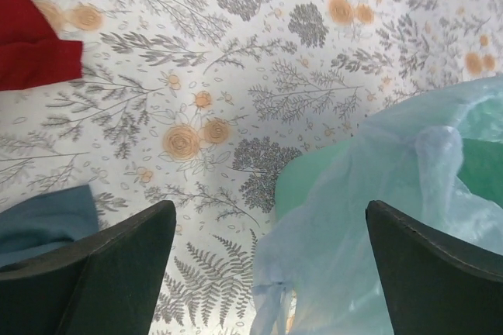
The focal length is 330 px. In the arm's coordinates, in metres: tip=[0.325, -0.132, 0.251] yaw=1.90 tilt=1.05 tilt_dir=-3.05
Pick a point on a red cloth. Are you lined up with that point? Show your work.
Red cloth: at (8, 53)
Going straight down, the gripper lands at: (193, 205)
Error right in the image ≈ -0.169 m
Error up in the image ≈ 0.130 m
Image right, in the arm's axes = (cos(yaw), sin(yaw)) = (cos(1.90), sin(1.90)) = (-0.323, 0.946)
Image up, in the arm's axes = (-sin(yaw), cos(yaw)) = (-0.946, -0.323)
Move = error right · image right + error up · image up = -0.169 · (-0.323, 0.946) + 0.130 · (-0.946, -0.323) = (-0.068, -0.202) m
Target = tip + move = (0.325, -0.132) + (-0.068, -0.202) = (0.257, -0.334) m
Distance to move = √((-0.068)² + (-0.202)²) = 0.213 m
Lined up (within 0.02 m)? 0.213 ≥ 0.02, so no
